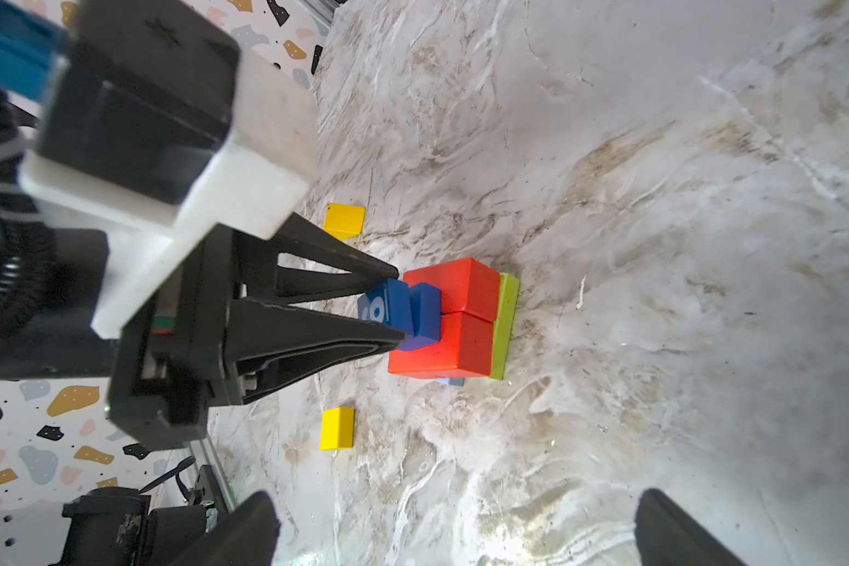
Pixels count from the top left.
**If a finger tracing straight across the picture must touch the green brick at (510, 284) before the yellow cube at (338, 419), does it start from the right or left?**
Right.

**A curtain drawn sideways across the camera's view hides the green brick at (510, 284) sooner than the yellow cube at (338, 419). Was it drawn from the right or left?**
Right.

